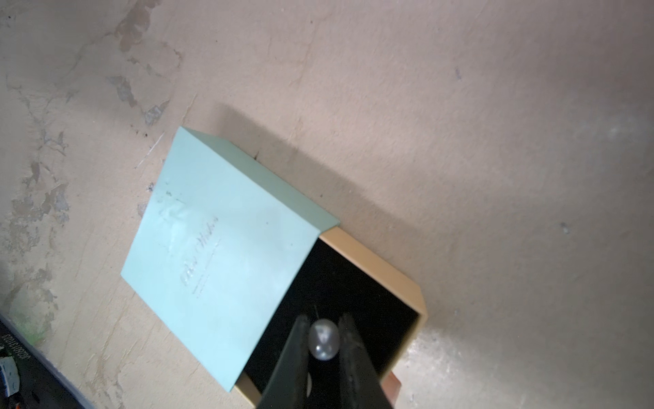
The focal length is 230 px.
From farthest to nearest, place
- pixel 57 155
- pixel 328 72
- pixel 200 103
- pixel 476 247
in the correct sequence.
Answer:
pixel 57 155
pixel 200 103
pixel 328 72
pixel 476 247

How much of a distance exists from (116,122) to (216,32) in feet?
0.374

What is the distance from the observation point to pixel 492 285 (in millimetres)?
111

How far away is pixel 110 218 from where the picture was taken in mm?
195

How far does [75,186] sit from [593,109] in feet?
1.185

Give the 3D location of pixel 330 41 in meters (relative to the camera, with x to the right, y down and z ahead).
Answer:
(0.004, -0.087, 0.133)

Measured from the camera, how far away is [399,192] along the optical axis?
12.3 centimetres

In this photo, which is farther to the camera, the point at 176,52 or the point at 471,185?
the point at 176,52

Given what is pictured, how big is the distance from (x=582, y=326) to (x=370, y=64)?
15.3 centimetres

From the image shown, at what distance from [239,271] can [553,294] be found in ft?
0.480

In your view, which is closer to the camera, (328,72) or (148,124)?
(328,72)

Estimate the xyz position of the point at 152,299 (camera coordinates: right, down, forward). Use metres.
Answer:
(-0.099, 0.053, 0.133)

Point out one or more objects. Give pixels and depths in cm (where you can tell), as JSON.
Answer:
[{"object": "pearl earring", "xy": [323, 343], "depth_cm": 9.1}, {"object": "mint-green jewelry box", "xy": [219, 262], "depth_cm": 11.8}, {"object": "drawer", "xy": [357, 279]}]

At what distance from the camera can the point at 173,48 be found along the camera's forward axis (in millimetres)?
170

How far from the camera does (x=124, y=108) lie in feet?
0.615

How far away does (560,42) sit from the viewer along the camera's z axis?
10.1 centimetres

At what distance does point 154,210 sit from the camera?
132mm

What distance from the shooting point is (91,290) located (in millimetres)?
204
